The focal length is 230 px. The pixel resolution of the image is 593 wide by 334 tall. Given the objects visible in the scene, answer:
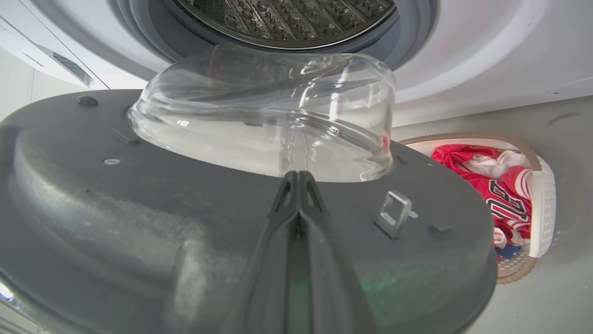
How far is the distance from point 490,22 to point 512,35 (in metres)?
0.03

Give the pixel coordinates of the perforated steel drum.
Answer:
(287, 18)

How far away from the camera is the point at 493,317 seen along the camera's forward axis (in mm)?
445

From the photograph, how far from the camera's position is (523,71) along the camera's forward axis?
0.872 ft

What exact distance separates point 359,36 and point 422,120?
0.25 meters

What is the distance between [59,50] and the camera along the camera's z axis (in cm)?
27.1

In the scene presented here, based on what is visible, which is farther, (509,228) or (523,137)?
(523,137)

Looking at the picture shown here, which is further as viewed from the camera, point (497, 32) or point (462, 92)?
point (462, 92)

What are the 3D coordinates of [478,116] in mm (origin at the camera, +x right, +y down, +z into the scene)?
(393, -103, 475)

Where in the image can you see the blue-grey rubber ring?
(415, 28)

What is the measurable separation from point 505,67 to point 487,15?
10.5 cm

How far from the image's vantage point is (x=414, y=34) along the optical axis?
0.24 m

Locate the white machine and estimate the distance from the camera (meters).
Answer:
(487, 56), 0.241 meters

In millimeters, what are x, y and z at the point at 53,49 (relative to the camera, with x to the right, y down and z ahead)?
(-298, -142, 268)

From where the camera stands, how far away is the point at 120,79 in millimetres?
361

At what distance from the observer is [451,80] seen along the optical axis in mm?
304

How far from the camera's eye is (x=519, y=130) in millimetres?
429

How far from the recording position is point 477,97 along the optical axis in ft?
1.18

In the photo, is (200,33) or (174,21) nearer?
(174,21)

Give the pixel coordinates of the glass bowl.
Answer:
(259,116)

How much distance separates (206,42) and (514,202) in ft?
1.88
